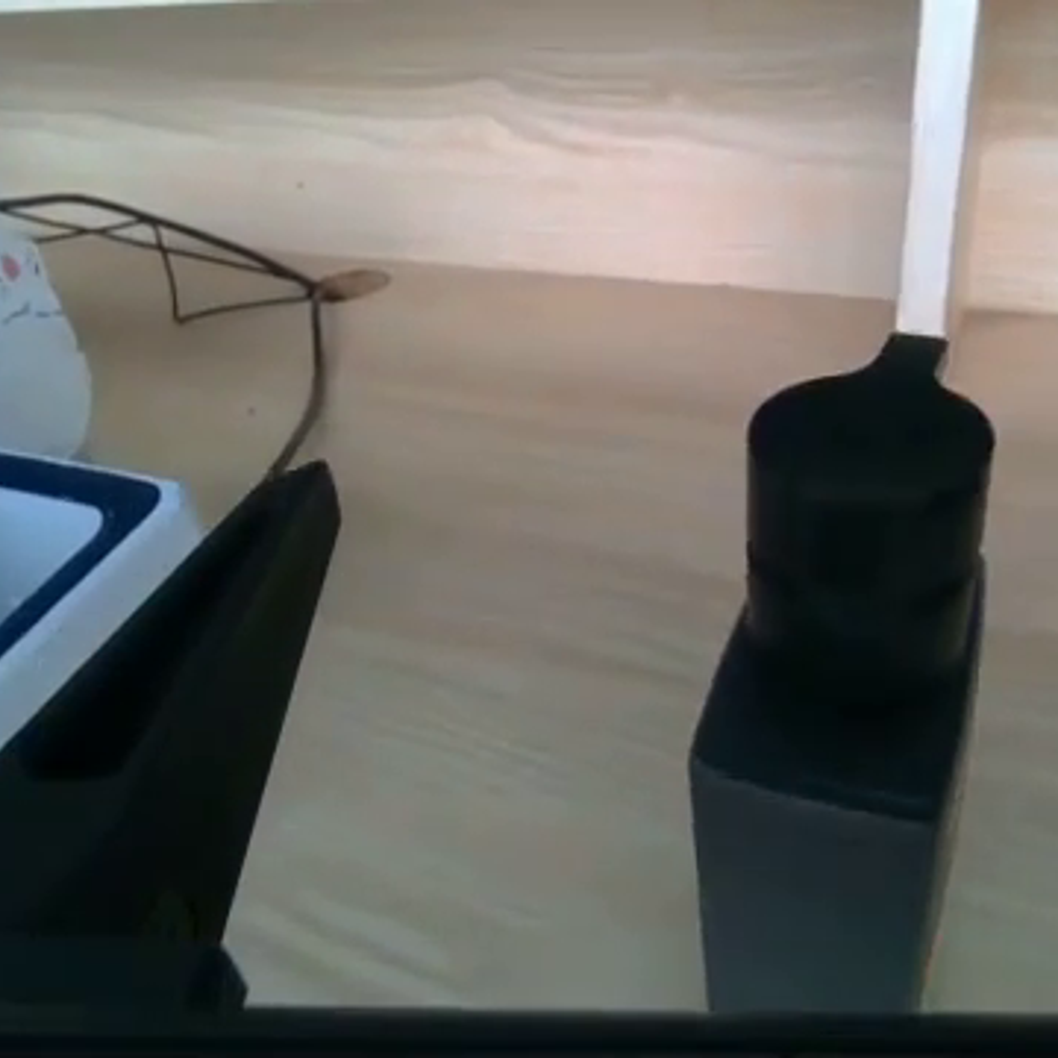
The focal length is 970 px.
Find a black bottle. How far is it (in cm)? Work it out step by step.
Location: (836, 715)
Edges: (722, 660), (972, 696)
Size in pixels = √((972 - 722)² + (696 - 660)²) = 253 px
Real size ≈ 3.4 cm
Depth = focal length × real size / size in pixels = 970 × 3.4 / 253 = 13.0 cm
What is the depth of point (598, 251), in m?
0.547
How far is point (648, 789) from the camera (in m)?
0.260
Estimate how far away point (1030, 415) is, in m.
0.391
